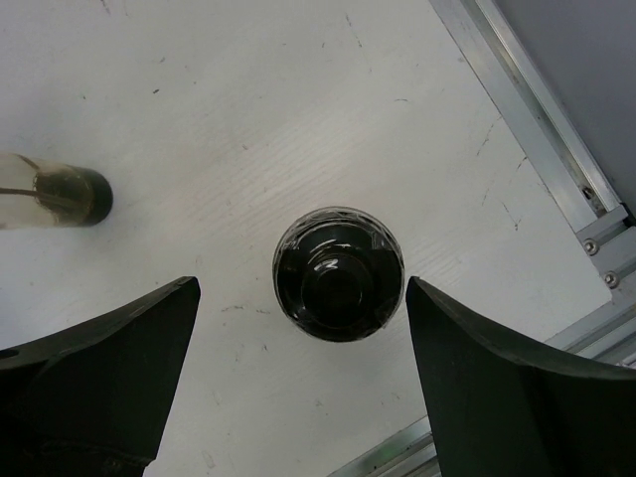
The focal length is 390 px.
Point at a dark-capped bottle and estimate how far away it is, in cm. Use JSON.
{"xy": [60, 193], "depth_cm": 22.2}
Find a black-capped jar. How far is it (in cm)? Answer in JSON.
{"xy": [339, 273], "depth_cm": 14.8}
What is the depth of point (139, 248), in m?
0.278
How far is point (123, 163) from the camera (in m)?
0.275
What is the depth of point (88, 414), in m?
0.081
